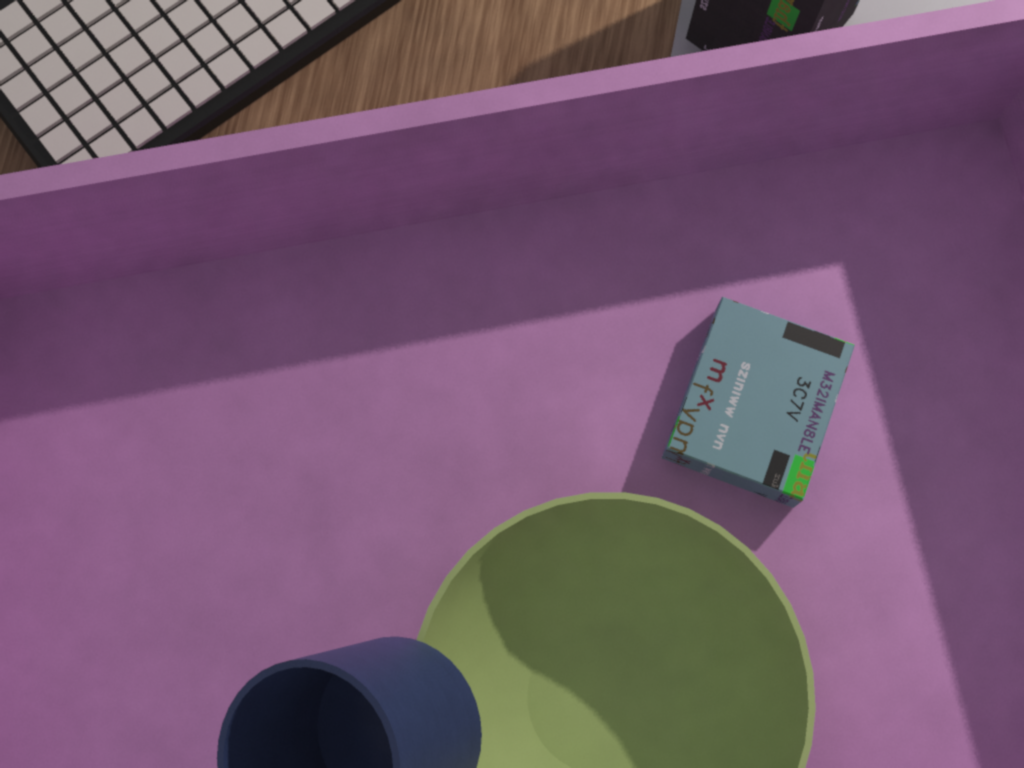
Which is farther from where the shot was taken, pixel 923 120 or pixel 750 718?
pixel 923 120

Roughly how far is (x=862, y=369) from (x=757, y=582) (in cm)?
14.7

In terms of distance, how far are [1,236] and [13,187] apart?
4.4 cm

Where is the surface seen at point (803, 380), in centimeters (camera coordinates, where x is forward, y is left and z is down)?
(68.9, -14.6, -0.2)

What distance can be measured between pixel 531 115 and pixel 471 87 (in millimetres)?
135

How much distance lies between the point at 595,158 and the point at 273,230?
0.17 meters

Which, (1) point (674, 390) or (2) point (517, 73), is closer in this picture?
(1) point (674, 390)

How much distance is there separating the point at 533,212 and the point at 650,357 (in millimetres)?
100

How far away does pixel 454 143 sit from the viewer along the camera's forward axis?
0.65 meters

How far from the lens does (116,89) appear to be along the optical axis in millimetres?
737

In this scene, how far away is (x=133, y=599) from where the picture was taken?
26.84 inches

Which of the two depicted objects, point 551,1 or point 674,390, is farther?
point 551,1

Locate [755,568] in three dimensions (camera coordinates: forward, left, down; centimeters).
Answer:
(62.3, -11.0, 8.3)

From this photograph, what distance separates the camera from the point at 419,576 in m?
0.69

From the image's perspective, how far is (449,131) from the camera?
0.63 meters

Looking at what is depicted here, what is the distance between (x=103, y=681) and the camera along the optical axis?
671mm

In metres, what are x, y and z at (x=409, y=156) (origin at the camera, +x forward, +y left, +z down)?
(0.650, 0.048, -0.107)

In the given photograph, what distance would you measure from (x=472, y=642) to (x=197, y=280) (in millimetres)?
240

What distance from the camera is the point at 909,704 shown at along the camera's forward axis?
2.209 feet

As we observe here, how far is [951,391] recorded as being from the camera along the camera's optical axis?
714 millimetres

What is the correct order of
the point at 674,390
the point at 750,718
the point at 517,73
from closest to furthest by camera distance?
1. the point at 750,718
2. the point at 674,390
3. the point at 517,73

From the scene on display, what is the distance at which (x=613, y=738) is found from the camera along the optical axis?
66.4 cm

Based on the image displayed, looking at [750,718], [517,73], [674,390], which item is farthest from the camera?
[517,73]
